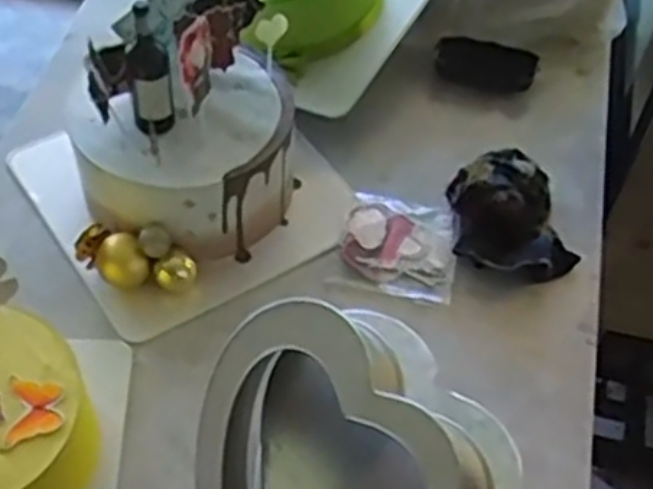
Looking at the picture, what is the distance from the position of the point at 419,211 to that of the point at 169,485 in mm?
356

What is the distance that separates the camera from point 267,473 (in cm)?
61.7

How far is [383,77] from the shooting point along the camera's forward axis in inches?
38.62

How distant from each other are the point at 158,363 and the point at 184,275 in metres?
0.083

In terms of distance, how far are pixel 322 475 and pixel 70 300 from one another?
306 mm

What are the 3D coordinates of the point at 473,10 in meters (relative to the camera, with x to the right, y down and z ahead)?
(0.155, -0.244, 0.989)

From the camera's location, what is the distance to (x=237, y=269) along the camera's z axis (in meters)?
0.830

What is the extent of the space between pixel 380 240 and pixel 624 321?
0.403 metres

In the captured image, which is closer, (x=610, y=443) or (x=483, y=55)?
(x=483, y=55)

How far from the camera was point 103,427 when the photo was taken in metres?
0.709

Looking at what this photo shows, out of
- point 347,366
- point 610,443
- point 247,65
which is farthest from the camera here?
point 610,443

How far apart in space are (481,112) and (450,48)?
80 mm

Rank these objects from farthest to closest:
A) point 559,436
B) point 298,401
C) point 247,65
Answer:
point 247,65, point 559,436, point 298,401

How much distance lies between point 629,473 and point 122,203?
957 mm

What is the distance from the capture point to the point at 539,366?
2.565 ft

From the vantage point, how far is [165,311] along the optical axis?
0.797m

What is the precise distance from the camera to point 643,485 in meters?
1.374

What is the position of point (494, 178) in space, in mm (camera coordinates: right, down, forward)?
(156, -60, 850)

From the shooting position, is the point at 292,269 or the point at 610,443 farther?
the point at 610,443

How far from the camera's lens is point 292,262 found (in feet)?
2.806

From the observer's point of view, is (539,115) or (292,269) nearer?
(292,269)

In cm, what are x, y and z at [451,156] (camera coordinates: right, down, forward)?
(12.2, -8.4, 90.0)

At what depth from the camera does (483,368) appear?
782 millimetres
